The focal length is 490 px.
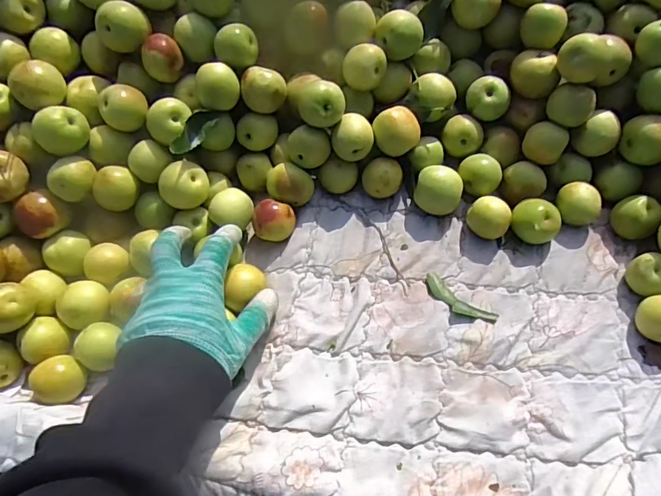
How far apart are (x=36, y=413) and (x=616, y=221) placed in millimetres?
467

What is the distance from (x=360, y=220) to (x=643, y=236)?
0.23m

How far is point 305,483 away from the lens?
0.33 metres

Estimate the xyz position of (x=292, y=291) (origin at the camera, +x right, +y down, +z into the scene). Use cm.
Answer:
(-3.0, 3.5, 38.8)

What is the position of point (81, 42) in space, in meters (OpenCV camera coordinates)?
(-0.209, -0.172, 0.408)

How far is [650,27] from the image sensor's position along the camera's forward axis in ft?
1.23

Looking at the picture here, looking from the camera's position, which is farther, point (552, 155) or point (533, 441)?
point (552, 155)

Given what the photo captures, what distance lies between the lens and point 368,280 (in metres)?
0.40

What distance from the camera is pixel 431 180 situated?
401 mm

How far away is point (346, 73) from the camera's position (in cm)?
39.8

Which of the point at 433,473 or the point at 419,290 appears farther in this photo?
the point at 419,290

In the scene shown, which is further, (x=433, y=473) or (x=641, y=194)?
(x=641, y=194)

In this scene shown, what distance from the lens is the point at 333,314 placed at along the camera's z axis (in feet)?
1.27

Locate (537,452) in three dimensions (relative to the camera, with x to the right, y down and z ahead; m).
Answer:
(0.146, 0.144, 0.343)

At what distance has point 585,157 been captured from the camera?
1.354 feet

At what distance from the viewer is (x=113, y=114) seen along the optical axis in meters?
0.38

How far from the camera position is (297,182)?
1.323 ft

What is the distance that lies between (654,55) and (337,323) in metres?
0.32

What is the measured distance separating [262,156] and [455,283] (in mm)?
198

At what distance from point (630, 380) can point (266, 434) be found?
0.27 meters

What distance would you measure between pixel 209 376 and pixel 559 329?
264mm
